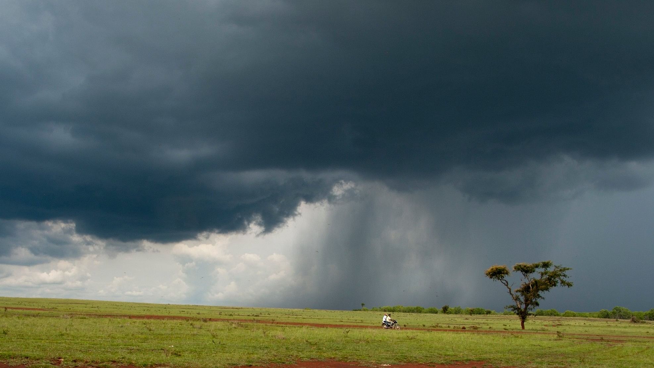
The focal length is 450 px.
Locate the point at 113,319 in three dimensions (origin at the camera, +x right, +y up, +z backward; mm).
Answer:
(-28084, -17824, -58656)

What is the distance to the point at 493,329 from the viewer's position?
250 ft

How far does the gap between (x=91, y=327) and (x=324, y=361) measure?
2786 cm

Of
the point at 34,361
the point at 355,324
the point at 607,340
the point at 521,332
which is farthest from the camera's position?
the point at 355,324

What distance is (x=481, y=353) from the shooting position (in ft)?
119

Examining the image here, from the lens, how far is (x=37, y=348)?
2684 centimetres

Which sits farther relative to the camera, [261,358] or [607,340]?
[607,340]

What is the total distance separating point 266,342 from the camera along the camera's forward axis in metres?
37.6

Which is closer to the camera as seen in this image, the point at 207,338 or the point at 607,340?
the point at 207,338

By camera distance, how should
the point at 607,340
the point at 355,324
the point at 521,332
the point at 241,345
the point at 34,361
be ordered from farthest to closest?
1. the point at 355,324
2. the point at 521,332
3. the point at 607,340
4. the point at 241,345
5. the point at 34,361

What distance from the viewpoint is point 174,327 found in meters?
48.6

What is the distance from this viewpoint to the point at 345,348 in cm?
3597

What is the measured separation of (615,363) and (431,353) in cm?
1254

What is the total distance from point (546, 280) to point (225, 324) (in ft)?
170

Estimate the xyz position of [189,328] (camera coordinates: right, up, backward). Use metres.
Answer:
(-15.10, -15.87, -49.22)

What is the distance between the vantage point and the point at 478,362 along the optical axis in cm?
3122

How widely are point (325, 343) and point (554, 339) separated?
31009 mm

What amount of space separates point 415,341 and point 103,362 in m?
29.4

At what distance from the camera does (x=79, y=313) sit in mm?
74062

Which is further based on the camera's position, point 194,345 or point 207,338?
point 207,338

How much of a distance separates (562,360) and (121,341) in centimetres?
3207

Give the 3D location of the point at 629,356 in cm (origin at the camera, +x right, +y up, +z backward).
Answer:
(2419, -1378, -3575)

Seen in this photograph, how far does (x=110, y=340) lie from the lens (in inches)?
1321
